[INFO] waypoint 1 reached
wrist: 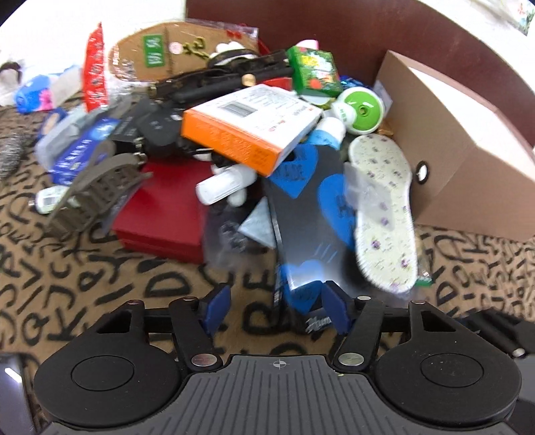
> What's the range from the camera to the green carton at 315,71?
Maybe 24.6 cm.
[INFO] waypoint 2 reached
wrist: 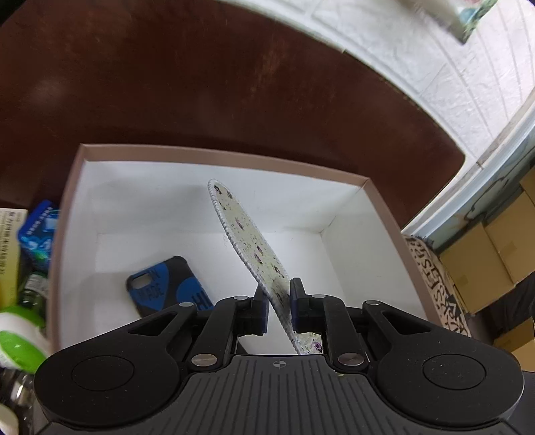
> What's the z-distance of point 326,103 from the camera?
19.5 cm from the camera.
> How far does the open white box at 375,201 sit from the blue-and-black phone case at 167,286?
approx 24.4 cm
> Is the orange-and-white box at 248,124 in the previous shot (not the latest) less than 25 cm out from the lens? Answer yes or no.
yes
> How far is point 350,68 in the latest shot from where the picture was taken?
The camera is 17.0 cm from point 350,68 in the latest shot.
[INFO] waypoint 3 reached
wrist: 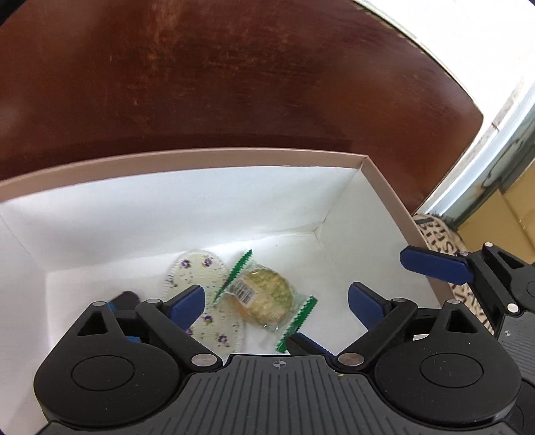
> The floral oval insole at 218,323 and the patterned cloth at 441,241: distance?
My estimate is 41.5 cm.
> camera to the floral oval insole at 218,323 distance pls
Around 19.2 cm.
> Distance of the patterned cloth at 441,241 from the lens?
I'd estimate 39.7 cm.
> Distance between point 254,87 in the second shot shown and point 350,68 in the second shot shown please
approx 8.2 cm
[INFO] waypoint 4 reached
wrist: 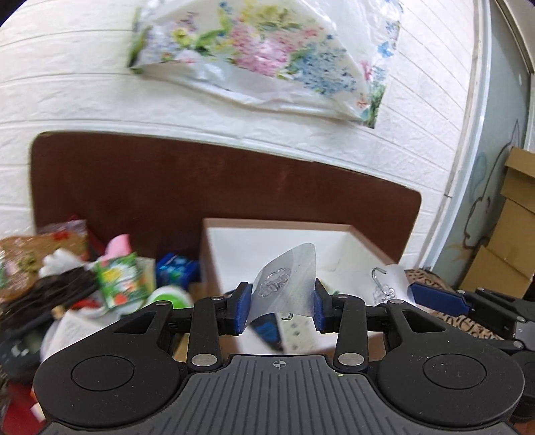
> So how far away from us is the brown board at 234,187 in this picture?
Estimated at 39.8 cm.
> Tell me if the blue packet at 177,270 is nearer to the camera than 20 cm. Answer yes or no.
no
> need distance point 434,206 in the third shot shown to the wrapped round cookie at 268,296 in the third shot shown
It's about 56.4 cm.
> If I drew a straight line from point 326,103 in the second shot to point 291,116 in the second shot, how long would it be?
Approximately 3.5 cm.
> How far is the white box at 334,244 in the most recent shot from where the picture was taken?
The white box at 334,244 in the most recent shot sits about 51.4 cm away.
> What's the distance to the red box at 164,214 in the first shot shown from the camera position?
I'd say 16.3 cm.
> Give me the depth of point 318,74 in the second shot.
The depth is 17.0 cm.
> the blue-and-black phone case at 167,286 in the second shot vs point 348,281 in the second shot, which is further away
It would be point 348,281 in the second shot.
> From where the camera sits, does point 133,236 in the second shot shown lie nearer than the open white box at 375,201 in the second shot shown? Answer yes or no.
yes
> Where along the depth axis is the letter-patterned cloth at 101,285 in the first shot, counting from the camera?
The letter-patterned cloth at 101,285 in the first shot sits about 15.2 cm away.
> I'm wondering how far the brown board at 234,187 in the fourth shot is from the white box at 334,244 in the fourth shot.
Looks like 24.4 cm.
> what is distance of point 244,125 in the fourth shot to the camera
About 38.6 cm.
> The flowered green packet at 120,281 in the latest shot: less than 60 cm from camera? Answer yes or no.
yes
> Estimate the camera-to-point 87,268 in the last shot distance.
24.5 cm or so.
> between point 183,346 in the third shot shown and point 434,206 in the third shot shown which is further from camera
Point 434,206 in the third shot shown, it's more distant.
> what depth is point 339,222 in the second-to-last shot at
Looks like 25.0 cm.
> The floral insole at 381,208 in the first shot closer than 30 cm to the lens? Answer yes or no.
yes
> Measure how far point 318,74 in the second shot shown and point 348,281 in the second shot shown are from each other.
About 24.8 cm, straight-line.
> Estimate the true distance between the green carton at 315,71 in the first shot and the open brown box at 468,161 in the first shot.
The distance is about 19.3 cm.
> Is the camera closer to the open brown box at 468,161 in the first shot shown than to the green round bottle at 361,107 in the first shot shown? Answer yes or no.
yes
